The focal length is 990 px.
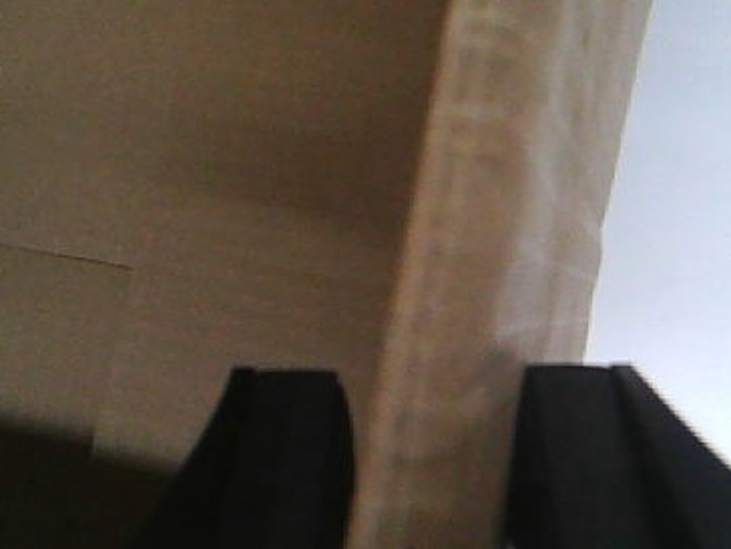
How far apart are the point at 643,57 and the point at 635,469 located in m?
0.505

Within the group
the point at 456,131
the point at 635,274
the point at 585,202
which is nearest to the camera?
the point at 456,131

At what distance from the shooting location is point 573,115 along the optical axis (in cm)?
11.8

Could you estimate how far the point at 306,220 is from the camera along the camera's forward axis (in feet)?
1.168

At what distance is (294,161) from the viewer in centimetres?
35.7

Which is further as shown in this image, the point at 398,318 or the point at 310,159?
the point at 310,159

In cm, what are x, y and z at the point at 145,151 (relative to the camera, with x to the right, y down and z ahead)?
(-8.0, -4.5, 36.3)

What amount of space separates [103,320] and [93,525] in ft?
0.227

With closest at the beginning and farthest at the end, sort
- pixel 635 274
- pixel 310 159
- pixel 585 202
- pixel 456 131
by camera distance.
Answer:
pixel 456 131, pixel 585 202, pixel 310 159, pixel 635 274

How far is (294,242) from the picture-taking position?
0.356m

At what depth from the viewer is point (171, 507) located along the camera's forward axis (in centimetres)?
9.3

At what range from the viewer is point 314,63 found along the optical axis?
0.355m

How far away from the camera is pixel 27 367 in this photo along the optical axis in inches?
14.61

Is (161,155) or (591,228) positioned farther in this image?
(161,155)

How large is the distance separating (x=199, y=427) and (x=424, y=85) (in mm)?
143

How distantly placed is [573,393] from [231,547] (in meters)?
0.037

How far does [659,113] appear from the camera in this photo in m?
0.542

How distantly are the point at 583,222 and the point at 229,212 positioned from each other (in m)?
0.216

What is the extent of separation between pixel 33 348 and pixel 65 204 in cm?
5.3

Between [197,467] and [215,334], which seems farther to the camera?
[215,334]

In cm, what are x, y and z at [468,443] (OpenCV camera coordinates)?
(0.9, 1.5, 9.0)

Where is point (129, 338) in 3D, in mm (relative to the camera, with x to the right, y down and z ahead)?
(-83, 22, 363)

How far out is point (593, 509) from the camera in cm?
8.9
